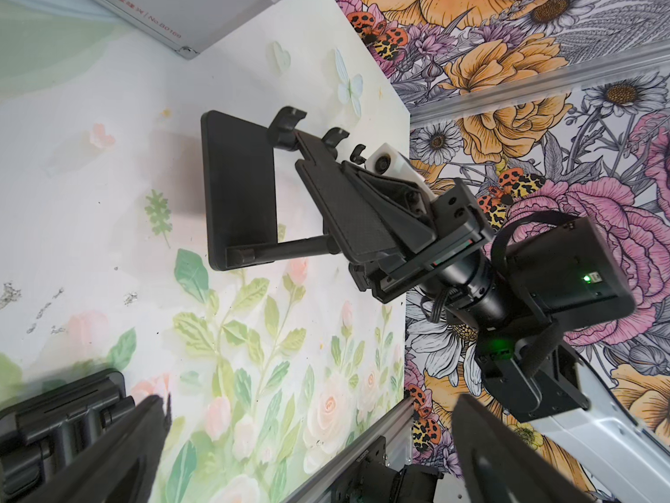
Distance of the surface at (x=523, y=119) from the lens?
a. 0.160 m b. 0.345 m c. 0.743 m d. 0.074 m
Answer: c
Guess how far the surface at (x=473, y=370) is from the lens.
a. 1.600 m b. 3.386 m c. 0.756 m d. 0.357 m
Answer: c
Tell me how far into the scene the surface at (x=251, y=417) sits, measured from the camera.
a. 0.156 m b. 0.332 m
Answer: b
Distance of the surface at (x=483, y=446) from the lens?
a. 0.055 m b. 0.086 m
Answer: b
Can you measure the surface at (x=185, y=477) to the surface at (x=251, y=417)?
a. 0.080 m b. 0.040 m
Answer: a
